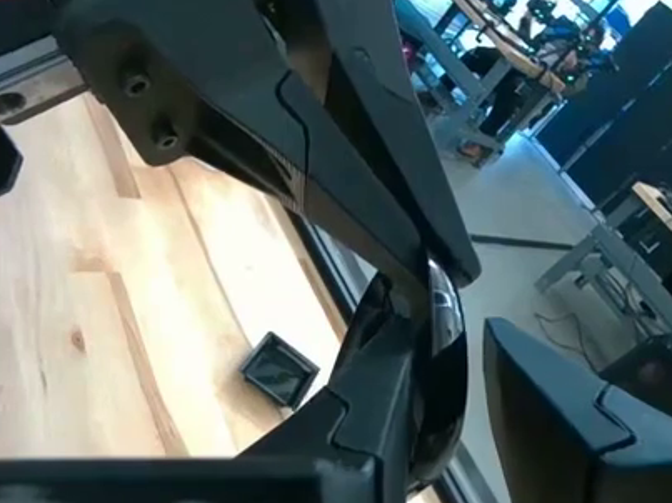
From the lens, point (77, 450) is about 38.8 centimeters away.
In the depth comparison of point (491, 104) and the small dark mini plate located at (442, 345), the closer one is the small dark mini plate located at (442, 345).
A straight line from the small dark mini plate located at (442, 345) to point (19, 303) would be 42.8 centimeters long.
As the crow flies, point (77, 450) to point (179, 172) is 34.6 centimeters.
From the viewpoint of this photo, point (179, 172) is 65.1 centimeters away.
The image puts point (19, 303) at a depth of 44.0 centimeters.
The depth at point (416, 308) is 10.8 centimeters.
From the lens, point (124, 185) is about 58.7 centimeters away.
